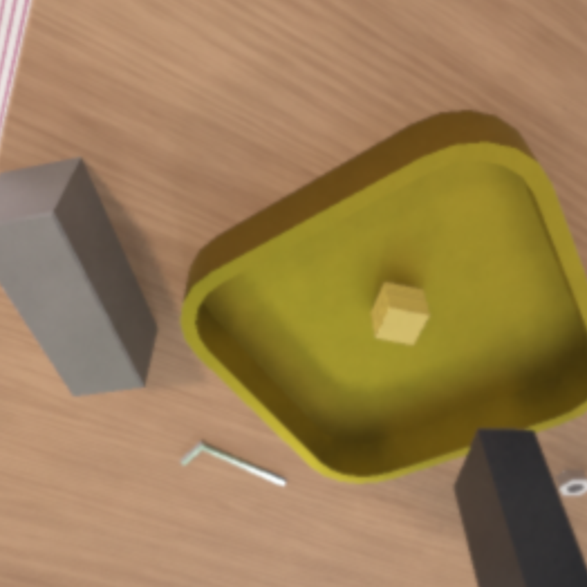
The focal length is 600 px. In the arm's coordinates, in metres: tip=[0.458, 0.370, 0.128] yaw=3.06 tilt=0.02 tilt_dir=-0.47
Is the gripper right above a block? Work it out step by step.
Block: at (66, 274)
Spot straight below the gripper: (250, 101)
Error right in the picture ~ -0.079 m
Error up in the picture ~ -0.057 m
Picture right, in the arm's axes = (cos(yaw), sin(yaw)) = (cos(3.06), sin(3.06)) = (-0.997, 0.082)
Picture up, in the arm's axes = (-sin(yaw), cos(yaw)) = (-0.082, -0.997)
Move = error right * picture right + error up * picture up = -0.079 * (-0.997, 0.082) + (-0.057) * (-0.082, -0.997) = (0.083, 0.050) m
Goal = tip + move = (0.458, 0.370) + (0.083, 0.050) = (0.541, 0.420) m
Distance to move = sqrt(0.083**2 + 0.050**2) = 0.097 m
Lined up (within 0.02 m)? 0.097 >= 0.02, so no
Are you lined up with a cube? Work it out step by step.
Cube: at (399, 312)
Spot straight below the gripper: (250, 101)
Error right in the picture ~ 0.076 m
Error up in the picture ~ -0.094 m
Picture right, in the arm's axes = (cos(yaw), sin(yaw)) = (cos(3.06), sin(3.06)) = (-0.997, 0.082)
Picture up, in the arm's axes = (-sin(yaw), cos(yaw)) = (-0.082, -0.997)
Move = error right * picture right + error up * picture up = 0.076 * (-0.997, 0.082) + (-0.094) * (-0.082, -0.997) = (-0.068, 0.100) m
Goal = tip + move = (0.458, 0.370) + (-0.068, 0.100) = (0.390, 0.470) m
Distance to move = sqrt((-0.068)**2 + 0.100**2) = 0.121 m
Lined up (within 0.02 m)? 0.121 >= 0.02, so no
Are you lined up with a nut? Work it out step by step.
Nut: at (572, 482)
Spot straight below the gripper: (250, 101)
Error right in the picture ~ 0.229 m
Error up in the picture ~ -0.261 m
Picture right, in the arm's axes = (cos(yaw), sin(yaw)) = (cos(3.06), sin(3.06)) = (-0.997, 0.082)
Picture up, in the arm's axes = (-sin(yaw), cos(yaw)) = (-0.082, -0.997)
Move = error right * picture right + error up * picture up = 0.229 * (-0.997, 0.082) + (-0.261) * (-0.082, -0.997) = (-0.207, 0.279) m
Goal = tip + move = (0.458, 0.370) + (-0.207, 0.279) = (0.251, 0.649) m
Distance to move = sqrt((-0.207)**2 + 0.279**2) = 0.347 m
Lined up (within 0.02 m)? 0.347 >= 0.02, so no
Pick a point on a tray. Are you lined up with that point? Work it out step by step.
Tray: at (429, 243)
Spot straight below the gripper: (250, 101)
Error right in the picture ~ 0.089 m
Error up in the picture ~ -0.067 m
Picture right, in the arm's axes = (cos(yaw), sin(yaw)) = (cos(3.06), sin(3.06)) = (-0.997, 0.082)
Picture up, in the arm's axes = (-sin(yaw), cos(yaw)) = (-0.082, -0.997)
Move = error right * picture right + error up * picture up = 0.089 * (-0.997, 0.082) + (-0.067) * (-0.082, -0.997) = (-0.083, 0.074) m
Goal = tip + move = (0.458, 0.370) + (-0.083, 0.074) = (0.375, 0.444) m
Distance to move = sqrt((-0.083)**2 + 0.074**2) = 0.111 m
Lined up (within 0.02 m)? 0.111 >= 0.02, so no
